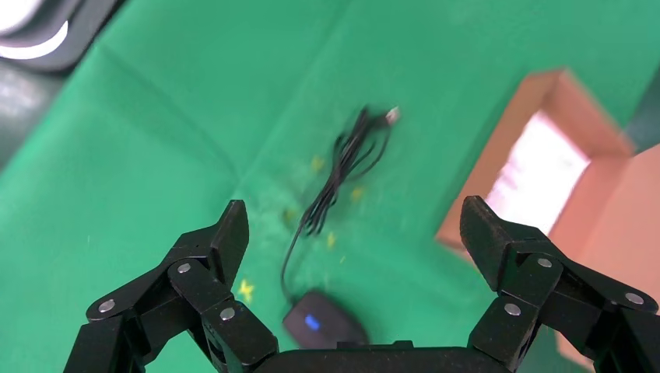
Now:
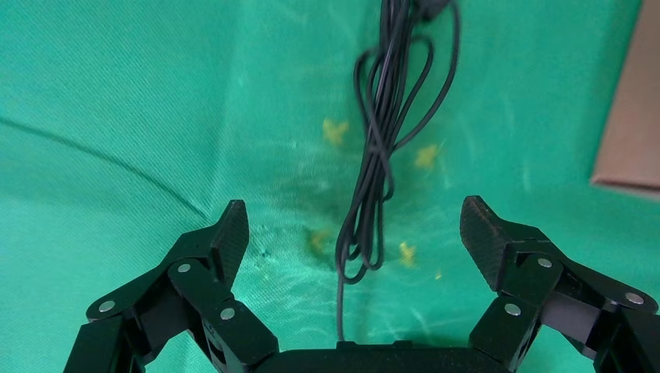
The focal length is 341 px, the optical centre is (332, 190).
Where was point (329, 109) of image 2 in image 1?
[319, 151]
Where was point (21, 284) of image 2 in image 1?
[138, 179]
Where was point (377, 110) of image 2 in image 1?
[340, 163]
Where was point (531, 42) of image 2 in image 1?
[422, 157]
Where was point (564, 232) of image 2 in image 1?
[414, 260]
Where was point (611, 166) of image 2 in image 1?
[445, 232]
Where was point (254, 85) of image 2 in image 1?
[289, 128]
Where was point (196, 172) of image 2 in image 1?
[246, 157]
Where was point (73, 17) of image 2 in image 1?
[223, 70]
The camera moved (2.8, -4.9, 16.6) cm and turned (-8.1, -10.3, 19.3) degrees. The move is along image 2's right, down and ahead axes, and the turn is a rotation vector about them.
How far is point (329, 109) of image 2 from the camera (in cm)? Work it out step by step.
Match in image 1: (319, 151)
Lens distortion: small
With the camera's turn undone = (319, 151) rotated by (8.1, 10.3, -19.3) degrees = (359, 98)
Parallax in x = 359 − 329 = 30 px
Pixels from centre = 359 − 332 = 27 px
Depth = (focal length × move right − pixels from centre × move ahead) ÷ parallax = (341 × 2.8 − 27 × 16.6) ÷ 30 = (954.8 − 448.2) ÷ 30 = 506.6 ÷ 30 = 16.9 cm
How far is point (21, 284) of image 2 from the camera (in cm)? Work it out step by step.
Match in image 1: (138, 179)
Lens distortion: small
With the camera's turn undone = (138, 179) rotated by (8.1, 10.3, -19.3) degrees = (210, 184)
Parallax in x = 210 − 21 = 189 px
Pixels from centre = 210 − 332 = -122 px
Depth = (focal length × move right − pixels from centre × move ahead) ÷ parallax = (341 × 2.8 − (-122) × 16.6) ÷ 189 = (954.8 − (-2025.2)) ÷ 189 = 2980 ÷ 189 = 15.8 cm
